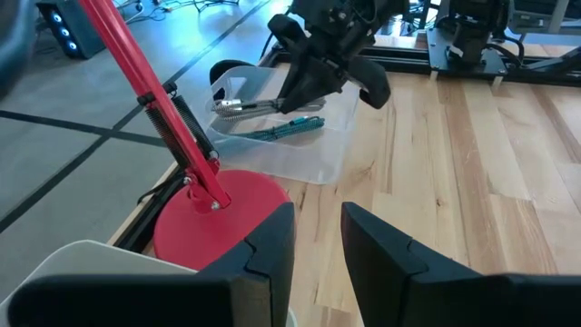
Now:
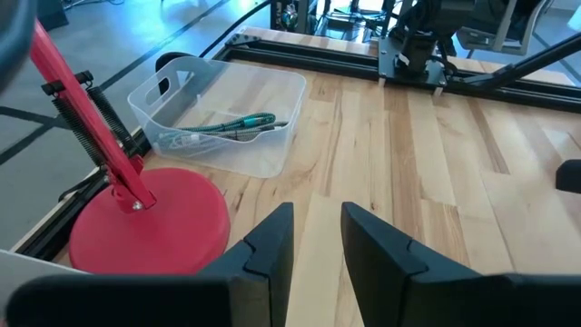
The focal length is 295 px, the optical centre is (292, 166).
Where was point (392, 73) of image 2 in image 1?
[445, 65]
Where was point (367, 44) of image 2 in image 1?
[413, 38]
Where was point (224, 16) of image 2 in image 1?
[258, 22]
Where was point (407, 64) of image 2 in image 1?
[460, 54]
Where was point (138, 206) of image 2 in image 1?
[216, 206]
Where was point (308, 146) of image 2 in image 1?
[364, 144]
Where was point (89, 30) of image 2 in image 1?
hidden
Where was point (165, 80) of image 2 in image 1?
[221, 89]
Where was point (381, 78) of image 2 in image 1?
[433, 71]
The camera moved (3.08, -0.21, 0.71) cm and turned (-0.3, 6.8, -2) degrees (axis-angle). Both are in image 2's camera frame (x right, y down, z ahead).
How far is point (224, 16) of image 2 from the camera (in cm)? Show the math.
Same point in image 1: (258, 22)
Lens distortion: small
With the camera's turn undone = (258, 22) rotated by (0.3, -6.8, 2) degrees = (227, 15)
Parallax in x = 227 − 224 = 3 px, too small to triangulate
Depth ≈ 331.0 cm
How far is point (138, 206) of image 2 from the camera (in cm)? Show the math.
Same point in image 1: (216, 206)
Lens distortion: small
With the camera's turn undone = (216, 206) rotated by (0.3, -6.8, 2) degrees = (176, 203)
Parallax in x = 176 − 138 = 38 px
Pixels from centre = 176 − 292 = -116 px
Depth = (focal length × move right − pixels from centre × move ahead) ÷ parallax = (295 × 3.08 − (-116) × 0.71) ÷ 38 = (908.6 − (-82.36)) ÷ 38 = 990.96 ÷ 38 = 26.1 cm
